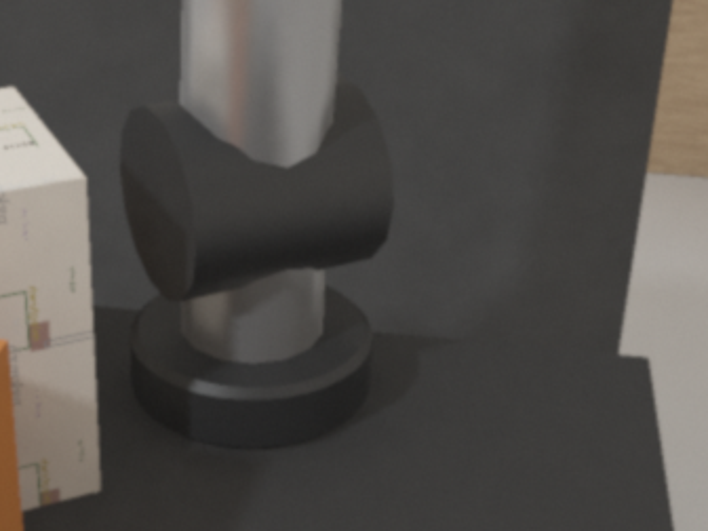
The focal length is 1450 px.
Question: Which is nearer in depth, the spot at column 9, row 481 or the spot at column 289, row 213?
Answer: The spot at column 9, row 481.

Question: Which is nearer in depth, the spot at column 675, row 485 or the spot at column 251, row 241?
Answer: The spot at column 251, row 241.

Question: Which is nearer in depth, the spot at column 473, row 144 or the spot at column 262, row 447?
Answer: The spot at column 262, row 447.

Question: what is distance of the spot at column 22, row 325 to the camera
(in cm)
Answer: ~60 centimetres.

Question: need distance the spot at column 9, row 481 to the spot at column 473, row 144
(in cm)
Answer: ~46 centimetres.

